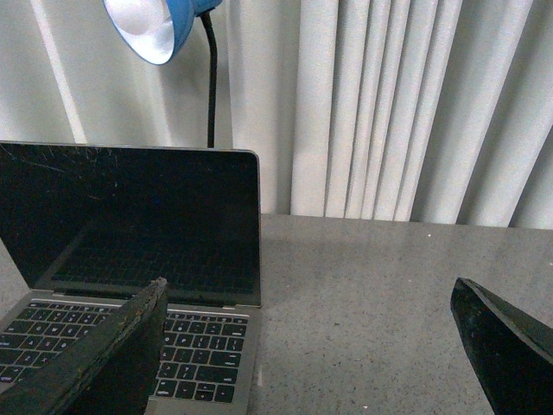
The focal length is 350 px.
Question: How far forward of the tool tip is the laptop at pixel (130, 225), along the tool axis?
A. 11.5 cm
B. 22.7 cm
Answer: B

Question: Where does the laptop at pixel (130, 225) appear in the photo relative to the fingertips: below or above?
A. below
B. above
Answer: B

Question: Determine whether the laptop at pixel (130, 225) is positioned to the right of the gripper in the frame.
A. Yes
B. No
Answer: B

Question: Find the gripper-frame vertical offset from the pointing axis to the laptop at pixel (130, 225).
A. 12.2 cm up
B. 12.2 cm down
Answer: B

